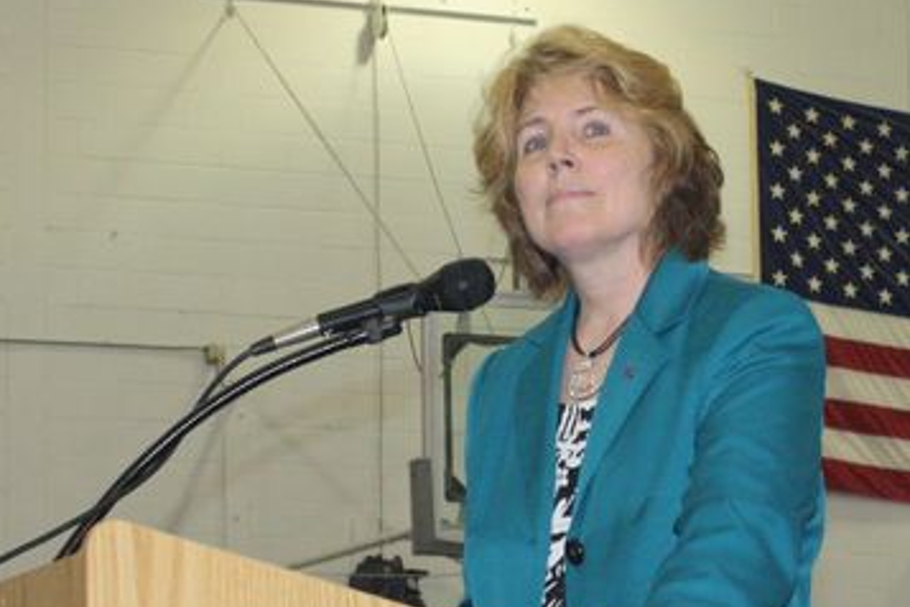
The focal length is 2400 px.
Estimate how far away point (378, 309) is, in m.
2.289
